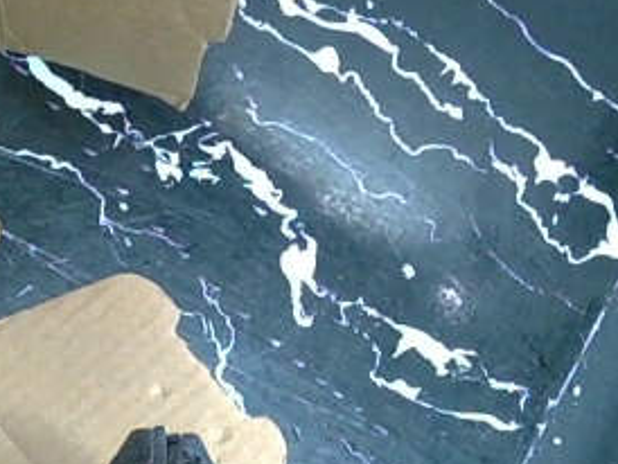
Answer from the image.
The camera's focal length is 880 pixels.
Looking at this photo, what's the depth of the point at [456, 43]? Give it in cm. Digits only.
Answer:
25.9
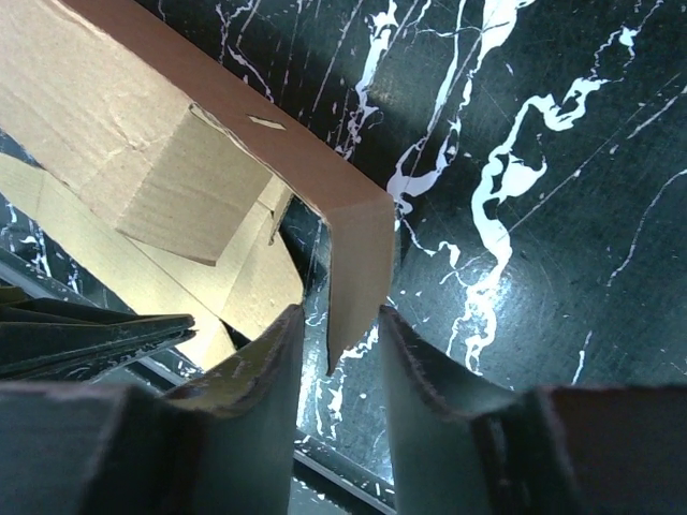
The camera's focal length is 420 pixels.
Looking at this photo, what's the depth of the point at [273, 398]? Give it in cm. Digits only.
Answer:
7.7
